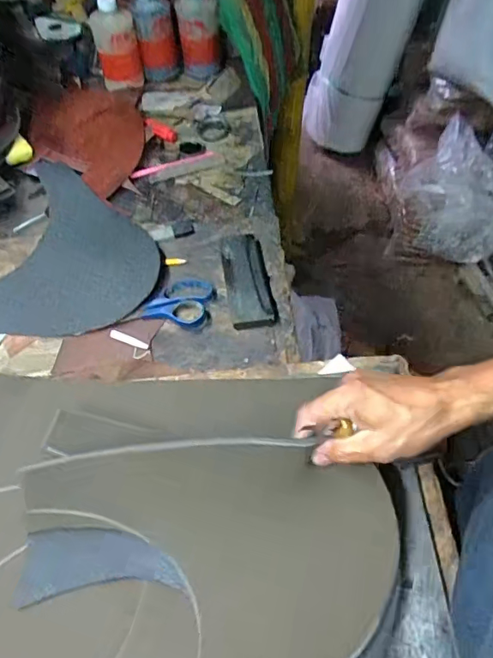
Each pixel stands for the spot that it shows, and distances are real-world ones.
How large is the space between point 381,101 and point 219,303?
1.736 metres

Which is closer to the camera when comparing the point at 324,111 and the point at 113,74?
the point at 113,74

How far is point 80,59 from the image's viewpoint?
36.53 inches

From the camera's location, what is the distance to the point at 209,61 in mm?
922

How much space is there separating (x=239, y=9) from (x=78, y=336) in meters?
0.629

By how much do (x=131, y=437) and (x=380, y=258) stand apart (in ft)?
5.009

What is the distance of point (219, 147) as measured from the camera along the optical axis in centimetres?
84.7

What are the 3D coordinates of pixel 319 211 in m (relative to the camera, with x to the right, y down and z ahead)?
(0.264, -0.425, 1.795)

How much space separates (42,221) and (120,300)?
20.5cm

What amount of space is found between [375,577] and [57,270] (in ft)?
1.837

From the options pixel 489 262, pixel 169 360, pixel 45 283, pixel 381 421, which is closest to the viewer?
pixel 381 421

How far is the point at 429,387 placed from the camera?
0.385 metres

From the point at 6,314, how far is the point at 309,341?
0.949 m

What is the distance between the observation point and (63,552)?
0.453 meters

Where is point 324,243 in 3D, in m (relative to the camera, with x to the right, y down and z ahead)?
(0.288, -0.317, 1.833)

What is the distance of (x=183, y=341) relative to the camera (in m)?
0.613

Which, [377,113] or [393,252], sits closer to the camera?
[393,252]

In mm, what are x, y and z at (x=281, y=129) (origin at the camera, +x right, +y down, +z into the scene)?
(96, -546, 1358)

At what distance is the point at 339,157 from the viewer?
210.7 cm

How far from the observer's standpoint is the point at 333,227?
182.1 centimetres

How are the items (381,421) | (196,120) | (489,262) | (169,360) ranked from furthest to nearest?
(489,262)
(196,120)
(169,360)
(381,421)

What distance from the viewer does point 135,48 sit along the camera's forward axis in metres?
0.867

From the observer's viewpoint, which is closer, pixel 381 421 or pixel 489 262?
pixel 381 421
